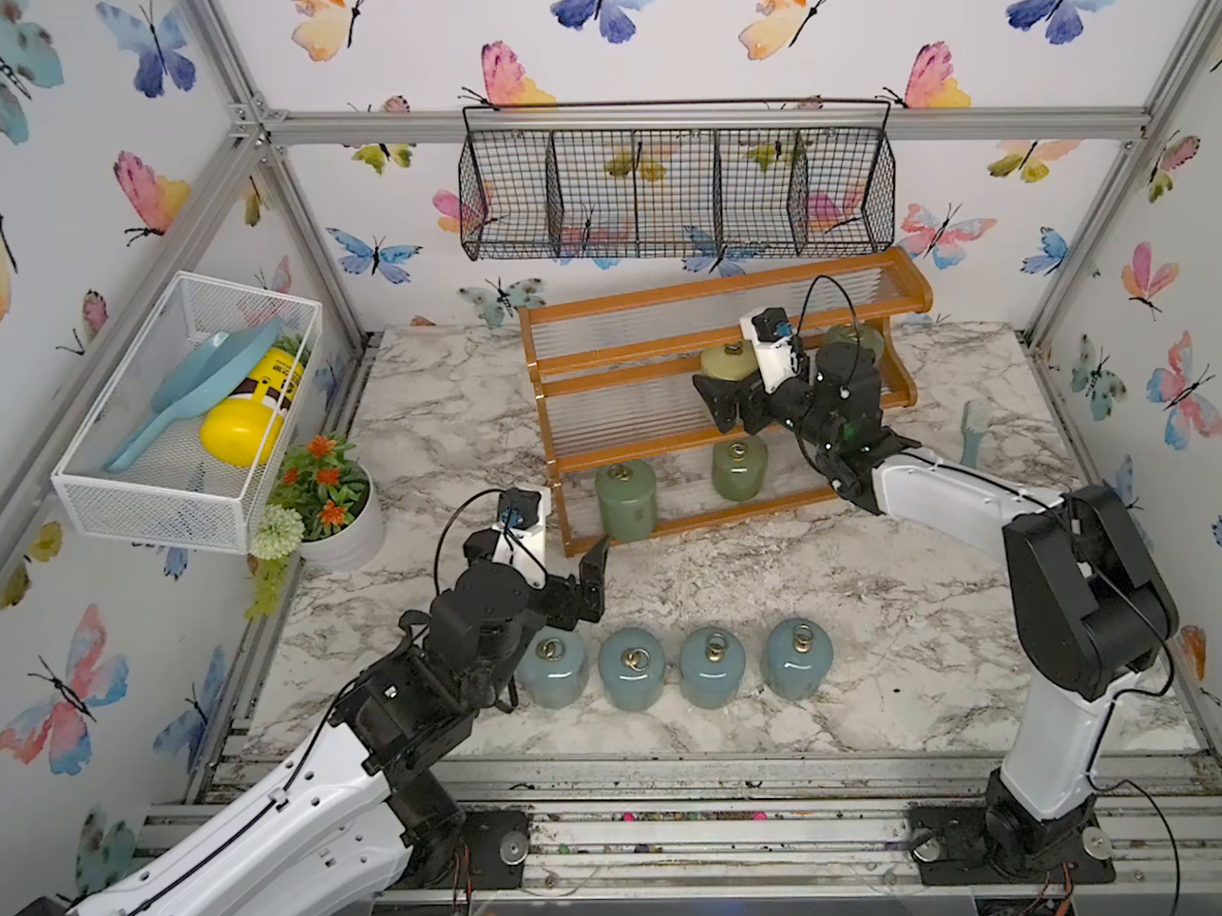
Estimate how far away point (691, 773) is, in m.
0.82
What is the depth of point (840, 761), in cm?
83.3
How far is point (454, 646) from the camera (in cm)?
53.2
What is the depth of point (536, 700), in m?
0.85
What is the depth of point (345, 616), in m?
0.92
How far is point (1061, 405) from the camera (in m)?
1.21
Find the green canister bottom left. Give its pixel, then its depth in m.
(626, 487), 0.923 m
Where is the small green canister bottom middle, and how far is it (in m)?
(738, 478), 0.978 m
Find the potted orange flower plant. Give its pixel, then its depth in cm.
(325, 509), 86.7 cm
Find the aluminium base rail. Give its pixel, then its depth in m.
(695, 823), 0.778 m
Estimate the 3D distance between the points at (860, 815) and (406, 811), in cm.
47.6
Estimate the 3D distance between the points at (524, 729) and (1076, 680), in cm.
59.0
